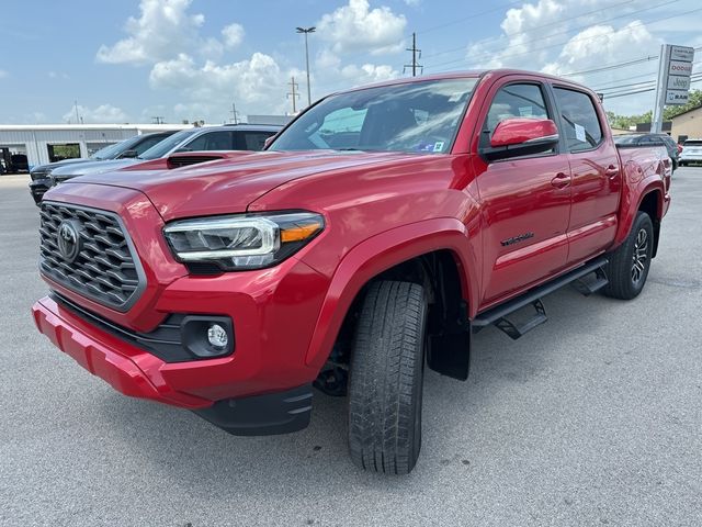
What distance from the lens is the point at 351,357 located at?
2.12m

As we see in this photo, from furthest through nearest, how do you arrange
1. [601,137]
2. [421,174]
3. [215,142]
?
[215,142] → [601,137] → [421,174]

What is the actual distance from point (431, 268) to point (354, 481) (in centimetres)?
105

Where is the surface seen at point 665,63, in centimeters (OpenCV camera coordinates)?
(1781, -1134, 2938)

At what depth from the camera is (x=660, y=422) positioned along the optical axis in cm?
264

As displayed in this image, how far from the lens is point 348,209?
6.39ft

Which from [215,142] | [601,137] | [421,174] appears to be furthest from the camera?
[215,142]

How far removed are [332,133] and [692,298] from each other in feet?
12.1

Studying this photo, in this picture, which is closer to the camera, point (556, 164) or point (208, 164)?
point (208, 164)

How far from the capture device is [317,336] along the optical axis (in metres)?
1.84

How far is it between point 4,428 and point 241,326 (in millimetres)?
1817

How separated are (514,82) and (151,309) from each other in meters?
2.53

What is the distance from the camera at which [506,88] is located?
122 inches

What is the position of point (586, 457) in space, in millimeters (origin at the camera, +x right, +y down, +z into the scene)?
(1067, 878, 2352)

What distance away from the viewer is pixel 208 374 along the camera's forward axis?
178cm

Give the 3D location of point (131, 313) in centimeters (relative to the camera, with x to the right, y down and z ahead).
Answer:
(-79, 18, 187)

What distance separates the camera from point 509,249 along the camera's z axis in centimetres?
284

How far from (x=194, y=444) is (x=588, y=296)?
3817 millimetres

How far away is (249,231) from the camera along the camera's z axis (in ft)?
5.80

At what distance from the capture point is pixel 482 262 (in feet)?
8.45

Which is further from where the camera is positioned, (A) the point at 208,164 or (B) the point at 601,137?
(B) the point at 601,137

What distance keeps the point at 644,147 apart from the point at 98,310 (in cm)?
471

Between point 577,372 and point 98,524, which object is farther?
point 577,372
